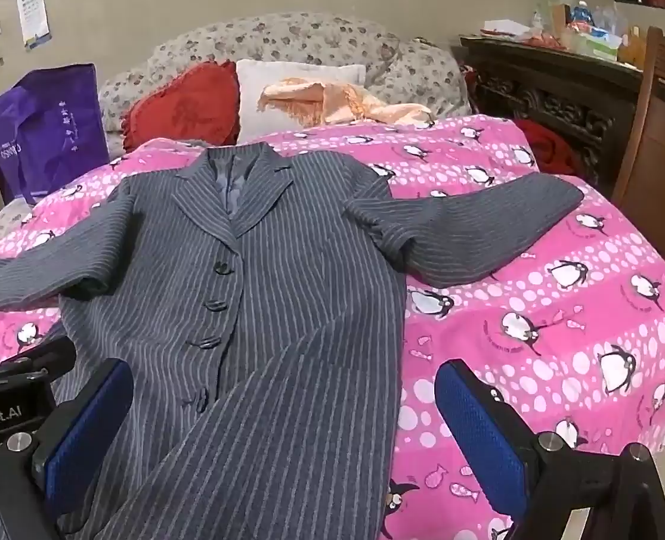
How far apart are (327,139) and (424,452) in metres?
0.60

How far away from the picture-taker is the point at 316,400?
258mm

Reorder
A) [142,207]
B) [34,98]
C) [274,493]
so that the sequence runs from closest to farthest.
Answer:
1. [274,493]
2. [142,207]
3. [34,98]

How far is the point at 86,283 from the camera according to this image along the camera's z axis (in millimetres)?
373

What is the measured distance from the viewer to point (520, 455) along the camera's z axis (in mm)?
69

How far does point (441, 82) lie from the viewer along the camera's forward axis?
1104mm

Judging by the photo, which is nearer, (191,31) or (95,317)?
(95,317)

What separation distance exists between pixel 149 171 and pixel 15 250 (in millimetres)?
284

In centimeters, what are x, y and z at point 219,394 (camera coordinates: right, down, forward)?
(-8.2, 9.4, 25.7)

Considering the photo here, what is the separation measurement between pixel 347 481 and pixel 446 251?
279mm

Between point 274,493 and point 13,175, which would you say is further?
point 13,175

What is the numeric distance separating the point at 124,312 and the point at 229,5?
4.468ft

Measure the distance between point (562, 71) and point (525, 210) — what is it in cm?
64.2

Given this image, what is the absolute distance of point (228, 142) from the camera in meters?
1.04

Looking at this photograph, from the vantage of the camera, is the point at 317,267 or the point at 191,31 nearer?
the point at 317,267

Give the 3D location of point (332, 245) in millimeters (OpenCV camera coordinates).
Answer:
(0, -30, 450)

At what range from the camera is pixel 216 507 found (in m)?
0.18

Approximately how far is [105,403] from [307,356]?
20.7 centimetres

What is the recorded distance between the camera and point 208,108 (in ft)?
3.27

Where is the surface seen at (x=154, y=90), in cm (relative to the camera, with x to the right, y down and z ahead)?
(-56.1, -58.4, 98.8)

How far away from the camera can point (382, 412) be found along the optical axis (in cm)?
26.1

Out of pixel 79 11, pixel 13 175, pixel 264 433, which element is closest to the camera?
pixel 264 433

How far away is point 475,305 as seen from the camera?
38.6 centimetres
